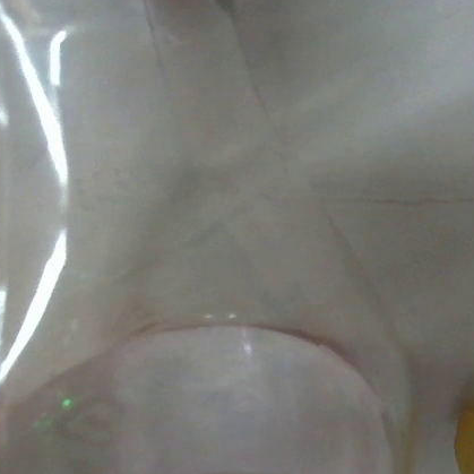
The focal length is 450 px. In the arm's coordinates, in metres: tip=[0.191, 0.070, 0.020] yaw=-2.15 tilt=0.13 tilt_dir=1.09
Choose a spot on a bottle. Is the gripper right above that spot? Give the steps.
Bottle: pixel (153, 352)
Going straight down, the gripper lands at: (259, 425)
Offset right in the image ≈ -0.023 m
Offset up in the image ≈ 0.014 m
Image right, in the arm's axes = (cos(yaw), sin(yaw)) = (cos(-2.15), sin(-2.15)) = (-0.547, -0.837)
Image up, in the arm's axes = (-sin(yaw), cos(yaw)) = (0.837, -0.547)
Move = offset right × image right + offset up × image up = -0.023 × (-0.547, -0.837) + 0.014 × (0.837, -0.547) = (0.024, 0.012) m
Target = tip + move = (0.191, 0.070) + (0.024, 0.012) = (0.215, 0.082) m
Length of the move = √(0.024² + 0.012²) = 0.027 m
Lined up (within 0.02 m)? 0.027 ≥ 0.02, so no
